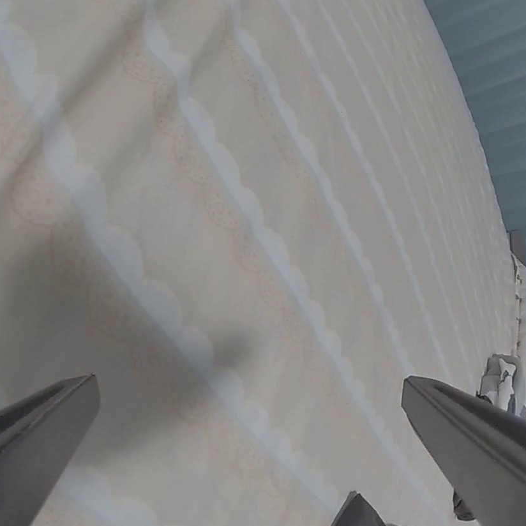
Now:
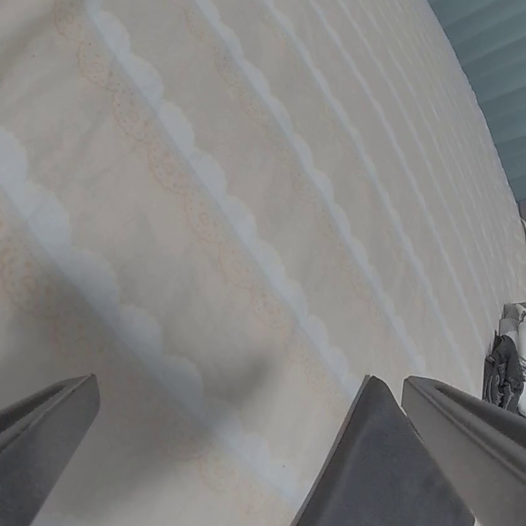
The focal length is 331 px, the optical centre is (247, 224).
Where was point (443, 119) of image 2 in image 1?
[450, 185]
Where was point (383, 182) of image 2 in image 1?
[388, 304]
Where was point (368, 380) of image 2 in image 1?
[353, 497]
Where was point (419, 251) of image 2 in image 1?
[413, 358]
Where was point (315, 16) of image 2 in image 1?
[340, 123]
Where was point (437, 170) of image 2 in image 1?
[440, 254]
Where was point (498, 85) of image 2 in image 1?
[501, 118]
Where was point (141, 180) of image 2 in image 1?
[167, 421]
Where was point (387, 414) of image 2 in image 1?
[366, 524]
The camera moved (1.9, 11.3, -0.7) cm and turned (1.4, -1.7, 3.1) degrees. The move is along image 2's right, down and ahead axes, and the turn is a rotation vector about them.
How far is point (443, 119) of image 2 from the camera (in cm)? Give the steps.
In image 1: (450, 185)
Lens distortion: too large to triangulate
Estimated depth ~ 52.4 cm
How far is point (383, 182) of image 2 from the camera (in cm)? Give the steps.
In image 1: (388, 304)
Lens distortion: too large to triangulate
Estimated depth ~ 28.9 cm
